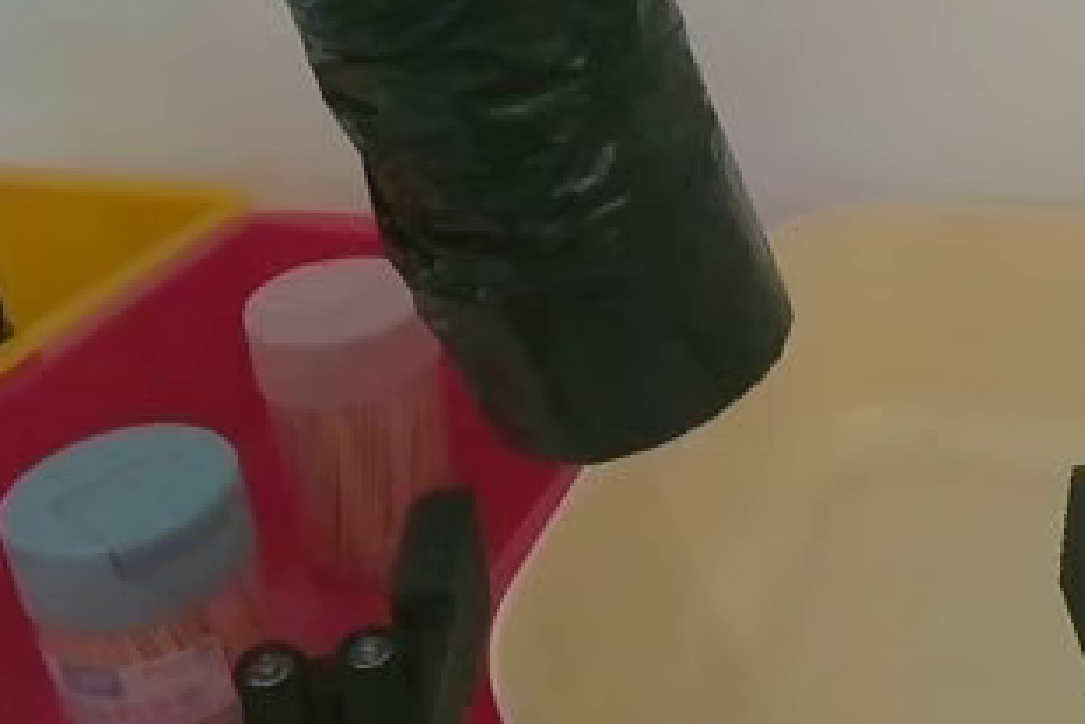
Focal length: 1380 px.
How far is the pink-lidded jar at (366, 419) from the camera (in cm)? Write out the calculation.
True span ≈ 4.4 cm
Endpoints: (282, 444), (443, 397)
Span in pixels = √((443 - 282)² + (444 - 397)²) = 168 px
Distance from the camera = focal length · true span / span in pixels = 1380 · 4.4 / 168 = 36.1 cm
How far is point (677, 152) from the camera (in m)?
0.164
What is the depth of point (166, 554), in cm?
28.2
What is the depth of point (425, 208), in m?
0.161
